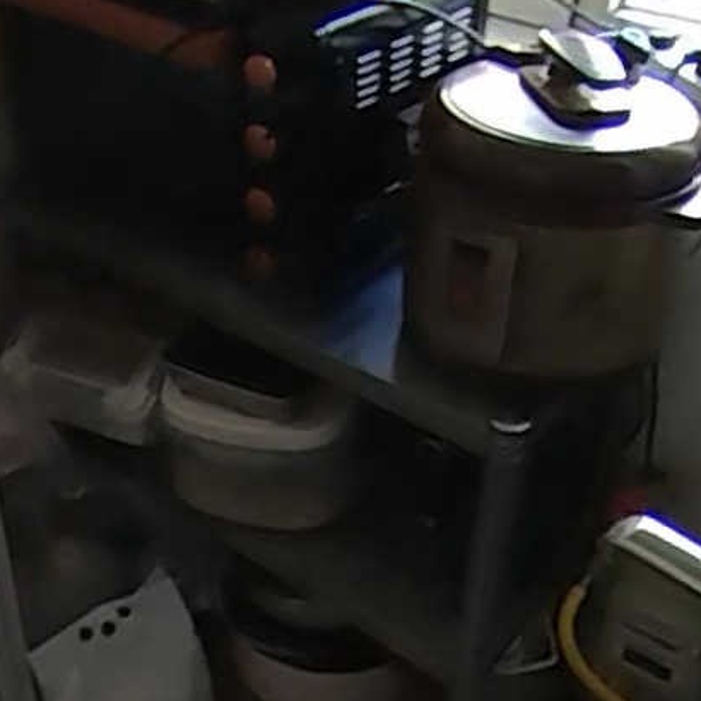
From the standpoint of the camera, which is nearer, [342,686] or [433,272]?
[433,272]

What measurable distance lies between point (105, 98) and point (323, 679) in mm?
810

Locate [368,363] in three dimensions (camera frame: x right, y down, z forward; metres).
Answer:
(0.018, 0.013, 1.089)

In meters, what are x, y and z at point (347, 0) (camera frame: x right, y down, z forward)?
(-0.002, -0.314, 0.937)

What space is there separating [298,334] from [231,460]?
0.796 ft

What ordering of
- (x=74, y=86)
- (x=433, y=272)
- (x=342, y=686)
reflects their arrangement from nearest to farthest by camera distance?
1. (x=433, y=272)
2. (x=74, y=86)
3. (x=342, y=686)

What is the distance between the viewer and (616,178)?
0.92 m

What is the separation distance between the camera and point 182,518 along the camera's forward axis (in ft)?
4.87

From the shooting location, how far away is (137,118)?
1.11m

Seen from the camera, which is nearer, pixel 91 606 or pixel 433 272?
pixel 433 272

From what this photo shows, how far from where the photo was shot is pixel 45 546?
146.2 cm

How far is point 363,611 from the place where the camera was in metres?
1.31

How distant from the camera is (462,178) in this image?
97.2 centimetres

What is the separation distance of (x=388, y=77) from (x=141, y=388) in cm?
53.5

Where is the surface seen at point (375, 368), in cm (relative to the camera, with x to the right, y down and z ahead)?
(2.5, 1.8, 108.5)

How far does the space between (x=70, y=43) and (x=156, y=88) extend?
0.13 m

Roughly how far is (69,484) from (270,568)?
0.28 metres

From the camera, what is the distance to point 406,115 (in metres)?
1.07

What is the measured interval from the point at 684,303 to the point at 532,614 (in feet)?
1.40

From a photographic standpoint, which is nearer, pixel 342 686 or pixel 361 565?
pixel 361 565

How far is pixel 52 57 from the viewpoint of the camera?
3.744ft

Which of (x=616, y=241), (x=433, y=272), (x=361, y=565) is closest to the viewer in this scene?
(x=616, y=241)

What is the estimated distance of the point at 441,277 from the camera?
1016 mm
